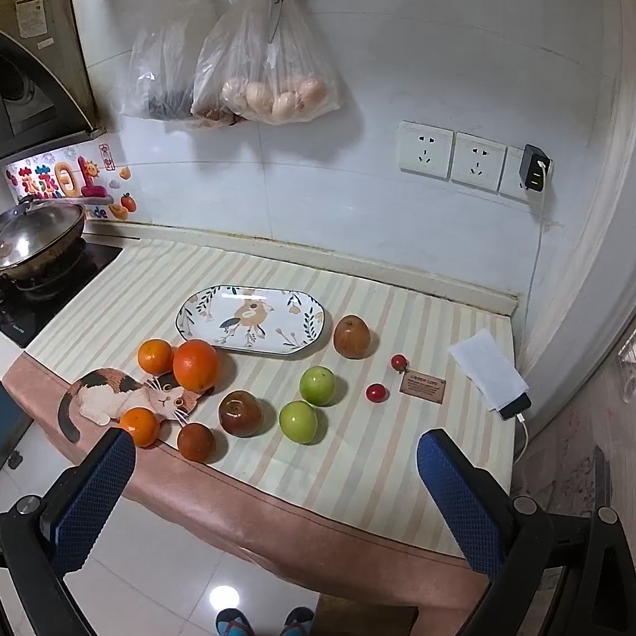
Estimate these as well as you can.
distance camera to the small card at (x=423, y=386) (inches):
20.6
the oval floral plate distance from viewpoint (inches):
26.2
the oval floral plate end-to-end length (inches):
11.0
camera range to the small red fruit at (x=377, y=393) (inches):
19.9
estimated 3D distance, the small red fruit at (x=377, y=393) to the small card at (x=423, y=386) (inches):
3.5
